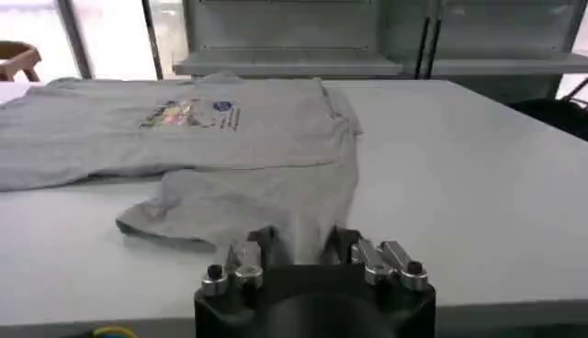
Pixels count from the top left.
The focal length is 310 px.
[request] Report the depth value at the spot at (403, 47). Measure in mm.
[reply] Maybe 1224 millimetres.
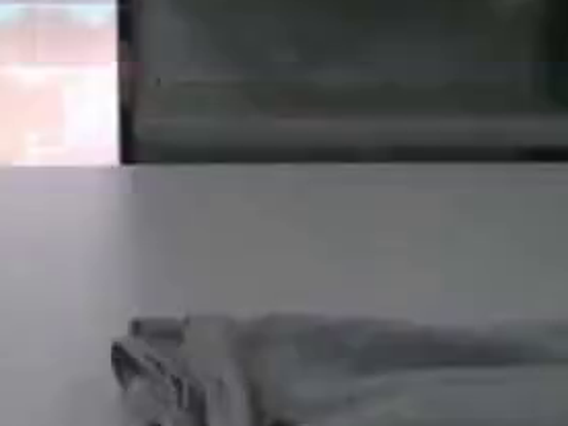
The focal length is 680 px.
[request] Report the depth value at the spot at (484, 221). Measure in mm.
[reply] Maybe 500 millimetres.
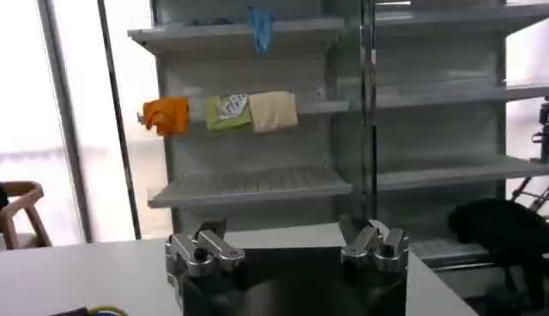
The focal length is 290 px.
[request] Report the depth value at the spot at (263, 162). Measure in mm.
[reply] Maybe 1610 millimetres.
